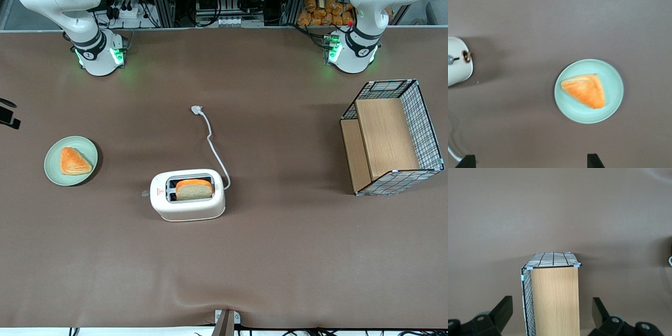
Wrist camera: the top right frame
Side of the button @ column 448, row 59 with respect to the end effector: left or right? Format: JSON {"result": "left"}
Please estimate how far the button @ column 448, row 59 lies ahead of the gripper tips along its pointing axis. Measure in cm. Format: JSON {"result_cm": 31.1}
